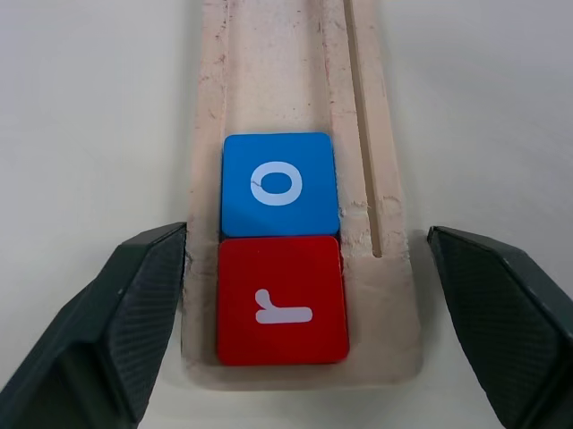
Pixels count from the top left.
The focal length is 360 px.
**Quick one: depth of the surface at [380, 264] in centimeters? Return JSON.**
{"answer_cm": 9.2}

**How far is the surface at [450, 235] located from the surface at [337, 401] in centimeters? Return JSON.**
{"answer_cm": 5.1}

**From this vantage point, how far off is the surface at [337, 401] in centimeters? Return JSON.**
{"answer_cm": 8.9}

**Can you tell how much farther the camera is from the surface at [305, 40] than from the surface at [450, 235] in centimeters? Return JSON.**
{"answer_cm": 3.0}

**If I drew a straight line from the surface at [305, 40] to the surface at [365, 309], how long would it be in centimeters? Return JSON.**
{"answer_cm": 8.9}

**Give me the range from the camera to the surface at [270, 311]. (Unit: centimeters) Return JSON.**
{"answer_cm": 8.2}

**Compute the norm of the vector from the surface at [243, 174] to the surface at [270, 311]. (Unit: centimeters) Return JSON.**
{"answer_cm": 3.7}

